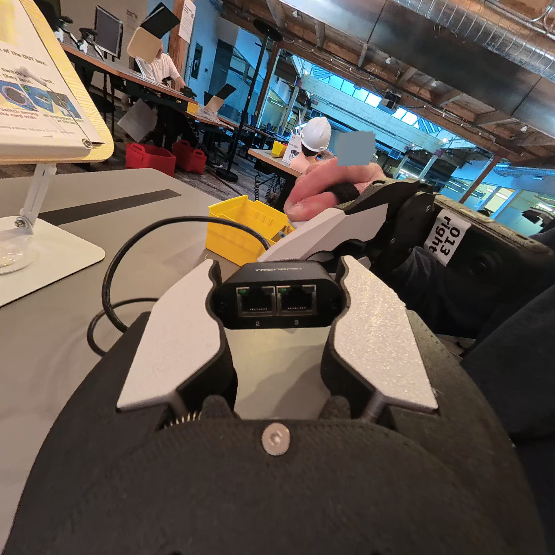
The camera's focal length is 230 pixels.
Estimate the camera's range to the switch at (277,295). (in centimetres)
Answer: approx. 9.5 centimetres
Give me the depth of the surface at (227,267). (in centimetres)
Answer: approx. 53.3 centimetres
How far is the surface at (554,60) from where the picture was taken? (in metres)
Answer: approx. 2.573 metres
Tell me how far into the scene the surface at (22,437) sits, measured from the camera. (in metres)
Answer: approx. 0.202 metres
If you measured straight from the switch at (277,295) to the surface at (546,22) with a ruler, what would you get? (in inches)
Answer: approx. 192.4 inches
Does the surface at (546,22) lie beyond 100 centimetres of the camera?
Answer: yes
